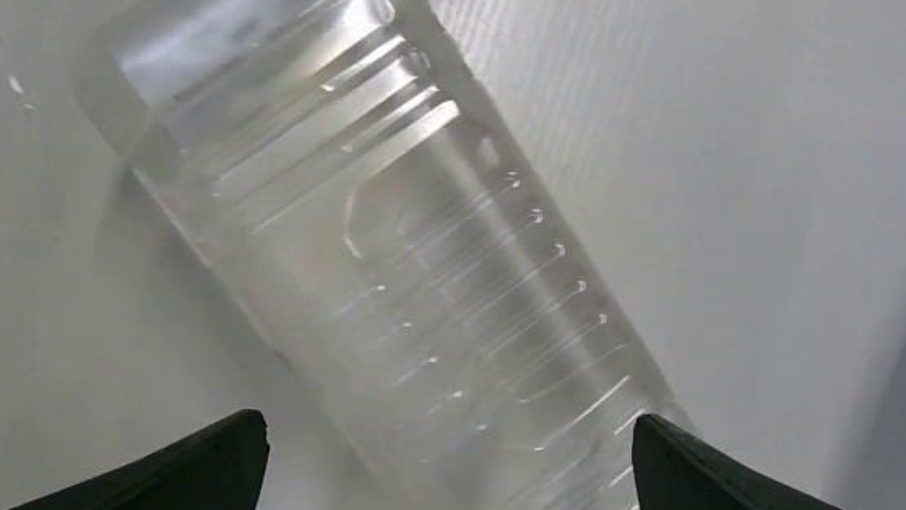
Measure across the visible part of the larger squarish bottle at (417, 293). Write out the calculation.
Actual span ≈ 10.8 cm
Endpoints: (305, 381), (546, 194)
Span in the image = √((546 - 305)² + (381 - 194)²) = 305 px
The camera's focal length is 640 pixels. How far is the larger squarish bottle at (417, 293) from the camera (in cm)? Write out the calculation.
Distance from the camera = focal length × actual span / span in the image = 640 × 10.8 / 305 = 22.7 cm
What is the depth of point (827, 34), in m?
0.242
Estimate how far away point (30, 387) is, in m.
0.205
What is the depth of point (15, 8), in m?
0.189
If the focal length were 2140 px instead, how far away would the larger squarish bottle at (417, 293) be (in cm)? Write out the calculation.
Distance from the camera = focal length × actual span / span in the image = 2140 × 10.8 / 305 = 75.8 cm
